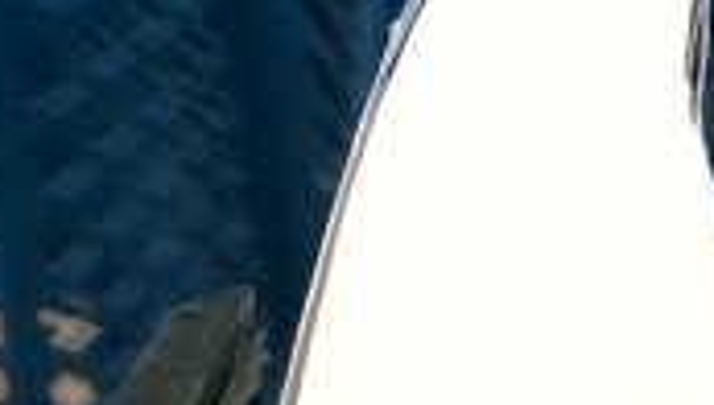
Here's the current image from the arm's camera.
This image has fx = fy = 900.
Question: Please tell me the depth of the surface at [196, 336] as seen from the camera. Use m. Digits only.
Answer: 0.091

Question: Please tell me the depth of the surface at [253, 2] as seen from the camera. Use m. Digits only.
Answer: 0.251

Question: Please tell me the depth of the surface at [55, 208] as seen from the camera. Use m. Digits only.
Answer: 0.199

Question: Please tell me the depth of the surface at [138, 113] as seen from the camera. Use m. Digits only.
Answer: 0.222

